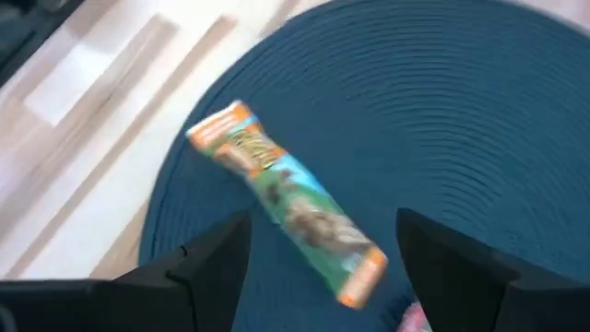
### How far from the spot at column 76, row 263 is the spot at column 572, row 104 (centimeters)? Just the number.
34.8

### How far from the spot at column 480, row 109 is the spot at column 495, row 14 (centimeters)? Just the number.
8.2

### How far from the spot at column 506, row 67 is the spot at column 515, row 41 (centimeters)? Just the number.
2.5

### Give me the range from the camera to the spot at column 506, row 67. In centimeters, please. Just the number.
21.4

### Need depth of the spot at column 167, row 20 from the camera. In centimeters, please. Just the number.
22.8

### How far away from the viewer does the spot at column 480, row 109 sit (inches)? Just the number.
8.1

